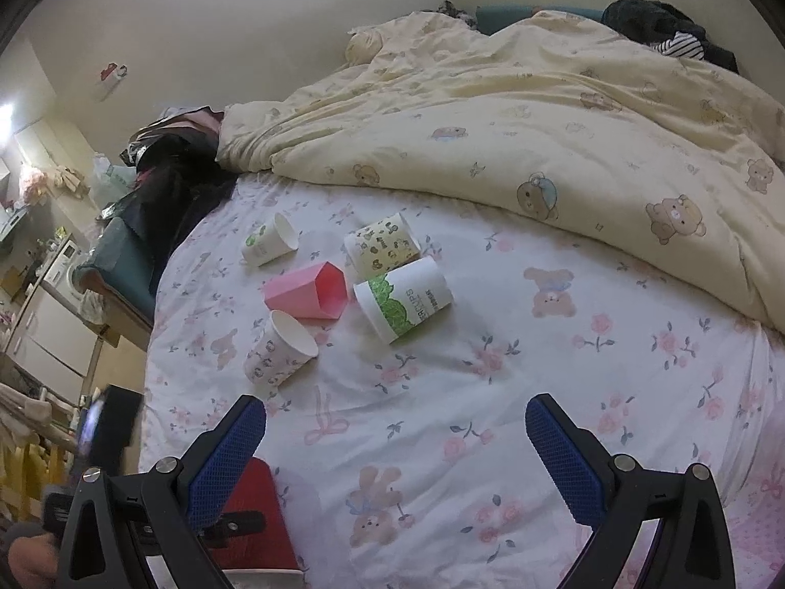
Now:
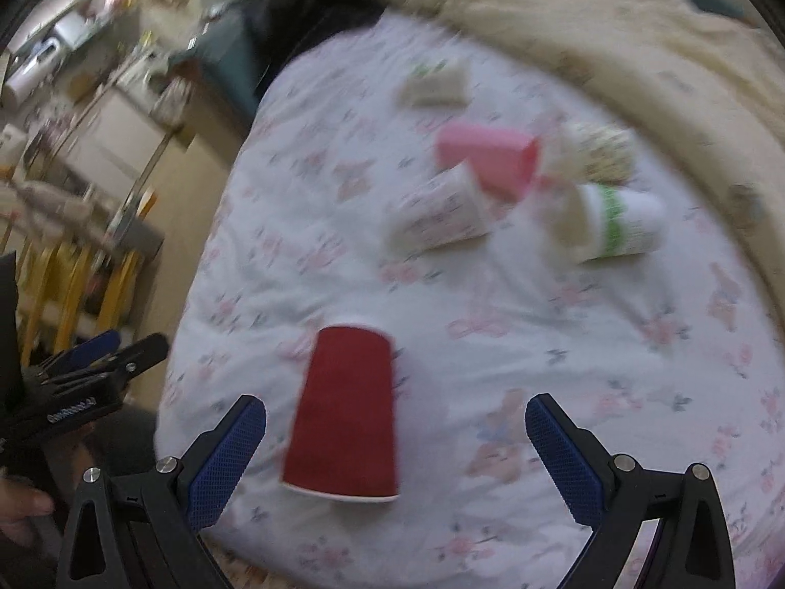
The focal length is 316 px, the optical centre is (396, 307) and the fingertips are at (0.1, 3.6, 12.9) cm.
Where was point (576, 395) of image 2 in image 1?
[421, 452]
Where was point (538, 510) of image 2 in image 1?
[426, 558]
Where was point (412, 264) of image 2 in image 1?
[272, 401]
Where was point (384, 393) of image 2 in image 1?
[273, 503]
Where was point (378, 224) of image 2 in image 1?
[244, 379]
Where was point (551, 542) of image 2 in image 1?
[456, 582]
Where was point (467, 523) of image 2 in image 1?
[370, 585]
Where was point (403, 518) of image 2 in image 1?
out of view
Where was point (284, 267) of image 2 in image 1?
[195, 430]
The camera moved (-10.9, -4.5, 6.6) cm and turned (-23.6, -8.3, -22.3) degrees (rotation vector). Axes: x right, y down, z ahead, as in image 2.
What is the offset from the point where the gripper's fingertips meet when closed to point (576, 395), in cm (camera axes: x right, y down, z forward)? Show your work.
In image 1: (421, 452)
Lens distortion: too large to triangulate
Depth ≈ 20.8 cm
Right of the camera ≈ 13.9 cm
Down from the camera ≈ 6.9 cm
From the fingertips = (right, down, depth) - fingertips = (13.9, 6.9, 20.8) - (0.1, 3.6, 12.9) = (13.8, 3.3, 7.9) cm
Between the fingers? no
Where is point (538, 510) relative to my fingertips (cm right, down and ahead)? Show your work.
In image 1: (426, 558)
Lens distortion: too large to triangulate
Depth ≈ 18.1 cm
Right of the camera ≈ 10.6 cm
Down from the camera ≈ 15.1 cm
From the fingertips = (right, down, depth) - fingertips = (10.6, 15.1, 18.1) - (0.1, 3.6, 12.9) = (10.5, 11.5, 5.2) cm
Between the fingers? no
